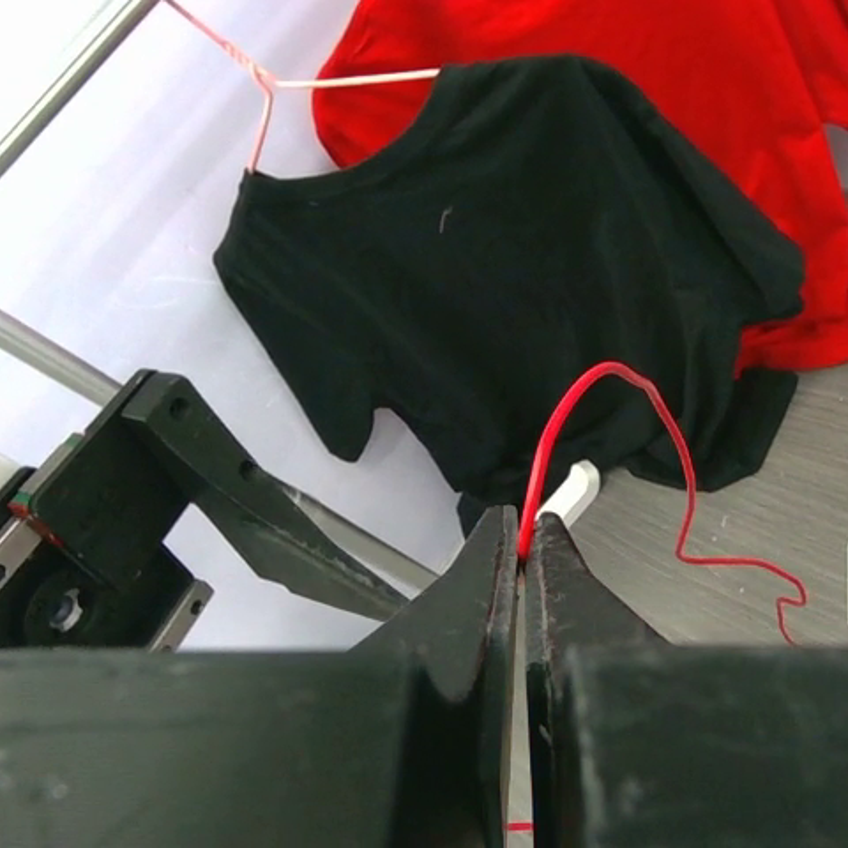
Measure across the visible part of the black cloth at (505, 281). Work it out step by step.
Real size ≈ 46.4 cm
Edges: (233, 301), (801, 260)
Apparent size = √((801 - 233)² + (301 - 260)²) = 569 px
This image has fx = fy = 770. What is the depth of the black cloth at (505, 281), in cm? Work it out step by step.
Depth = focal length × real size / apparent size = 770 × 46.4 / 569 = 62.8 cm
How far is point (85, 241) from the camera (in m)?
0.60
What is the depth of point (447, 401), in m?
0.74
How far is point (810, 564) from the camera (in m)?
0.60
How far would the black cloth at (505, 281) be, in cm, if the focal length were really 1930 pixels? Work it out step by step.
Depth = focal length × real size / apparent size = 1930 × 46.4 / 569 = 157.4 cm
